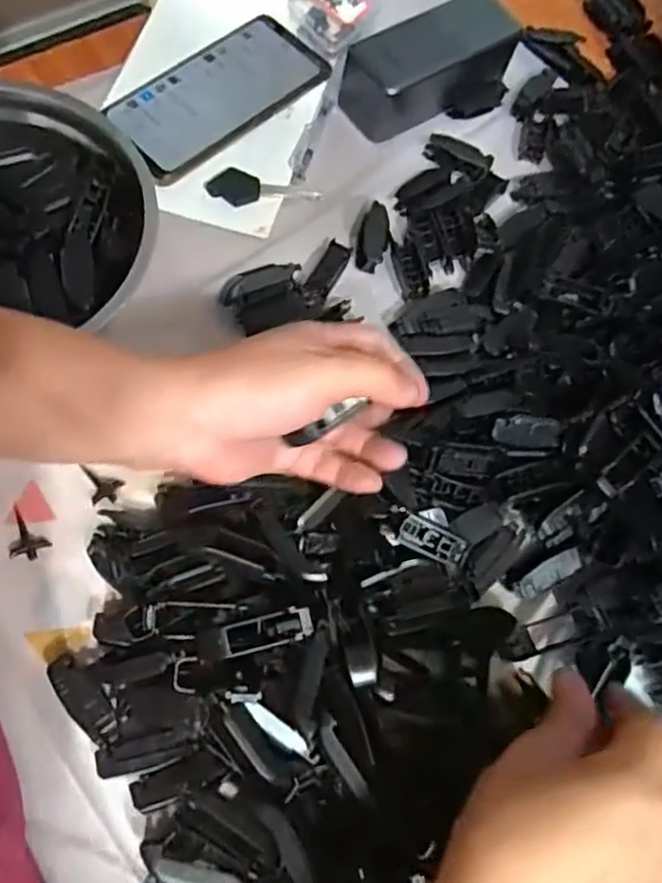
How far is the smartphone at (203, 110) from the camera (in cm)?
49.7
